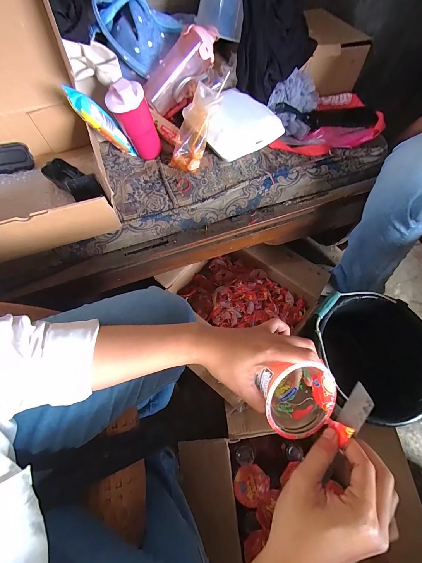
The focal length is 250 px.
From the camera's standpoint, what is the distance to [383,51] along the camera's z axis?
38.80 inches

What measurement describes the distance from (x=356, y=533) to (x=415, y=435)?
71.0cm

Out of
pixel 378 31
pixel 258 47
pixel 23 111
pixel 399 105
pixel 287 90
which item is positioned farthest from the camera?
pixel 399 105

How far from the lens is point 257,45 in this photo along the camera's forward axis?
531mm

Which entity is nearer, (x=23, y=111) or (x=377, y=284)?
(x=23, y=111)

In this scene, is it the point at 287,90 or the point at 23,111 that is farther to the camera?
the point at 287,90

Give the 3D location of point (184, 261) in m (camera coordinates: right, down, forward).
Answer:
(-0.064, -0.047, 0.609)

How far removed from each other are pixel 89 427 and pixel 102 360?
0.408 ft

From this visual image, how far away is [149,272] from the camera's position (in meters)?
0.595

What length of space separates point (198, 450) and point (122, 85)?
748 millimetres

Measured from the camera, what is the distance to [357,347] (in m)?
0.622

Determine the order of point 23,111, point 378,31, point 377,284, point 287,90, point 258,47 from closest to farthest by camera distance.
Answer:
point 23,111, point 258,47, point 287,90, point 377,284, point 378,31

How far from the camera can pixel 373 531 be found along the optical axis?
0.578 feet

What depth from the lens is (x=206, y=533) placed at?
47.6 cm

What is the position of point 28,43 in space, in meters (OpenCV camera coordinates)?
(-0.345, -0.451, 0.475)

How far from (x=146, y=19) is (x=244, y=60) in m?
0.252

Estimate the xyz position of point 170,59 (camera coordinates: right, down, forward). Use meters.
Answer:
(-0.095, -0.521, 0.590)

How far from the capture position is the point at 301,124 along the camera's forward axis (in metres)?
0.596

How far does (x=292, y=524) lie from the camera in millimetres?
192

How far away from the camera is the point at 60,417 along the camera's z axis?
305mm

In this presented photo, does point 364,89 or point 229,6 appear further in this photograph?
point 364,89

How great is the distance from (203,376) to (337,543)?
0.444 m

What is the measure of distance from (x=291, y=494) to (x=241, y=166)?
0.577 m
